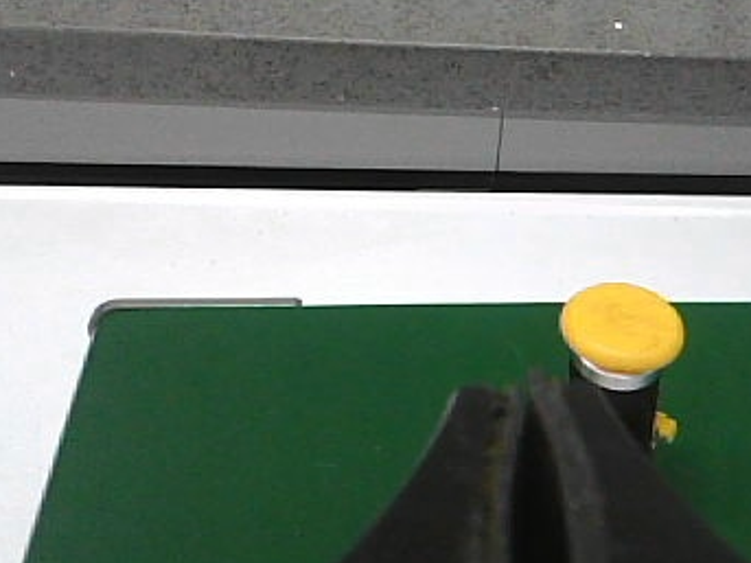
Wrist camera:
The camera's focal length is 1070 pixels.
<question>Exceeds 0.08 m in width: the yellow button seen at <620, 327>? Yes or no?</question>
<answer>no</answer>
